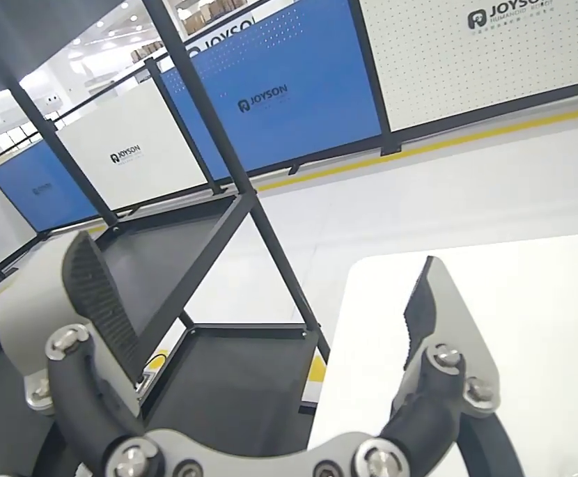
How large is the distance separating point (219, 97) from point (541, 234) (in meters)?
2.131

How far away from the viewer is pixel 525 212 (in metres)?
1.419

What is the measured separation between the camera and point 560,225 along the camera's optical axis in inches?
50.81

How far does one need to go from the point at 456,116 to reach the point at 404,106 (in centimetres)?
31.8

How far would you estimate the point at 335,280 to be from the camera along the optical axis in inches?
58.28

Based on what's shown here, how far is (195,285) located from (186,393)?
0.429 metres

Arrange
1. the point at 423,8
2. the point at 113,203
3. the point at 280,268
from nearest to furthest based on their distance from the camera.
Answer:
the point at 280,268 → the point at 423,8 → the point at 113,203

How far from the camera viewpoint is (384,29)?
6.423 feet

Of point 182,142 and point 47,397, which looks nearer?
point 47,397

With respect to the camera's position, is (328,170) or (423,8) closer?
(423,8)

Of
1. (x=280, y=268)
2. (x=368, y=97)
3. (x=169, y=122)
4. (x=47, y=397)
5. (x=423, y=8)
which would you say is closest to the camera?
(x=47, y=397)

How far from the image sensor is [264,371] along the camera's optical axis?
68.5 centimetres

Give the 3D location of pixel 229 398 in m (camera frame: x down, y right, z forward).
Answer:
(0.325, -0.119, 0.657)

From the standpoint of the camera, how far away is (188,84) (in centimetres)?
46.3

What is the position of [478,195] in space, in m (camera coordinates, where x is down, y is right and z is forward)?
(-0.201, 0.881, 1.615)

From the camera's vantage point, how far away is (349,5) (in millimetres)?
1926

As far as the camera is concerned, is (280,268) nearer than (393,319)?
No

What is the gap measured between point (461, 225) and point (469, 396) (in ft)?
5.160

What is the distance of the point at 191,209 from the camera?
0.612 meters

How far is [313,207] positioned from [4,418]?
191.0 cm

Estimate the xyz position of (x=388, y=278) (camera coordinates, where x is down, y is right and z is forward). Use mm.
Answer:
(50, 125, 430)

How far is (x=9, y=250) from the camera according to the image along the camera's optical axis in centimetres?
360.6

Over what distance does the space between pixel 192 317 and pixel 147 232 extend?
105.6 cm
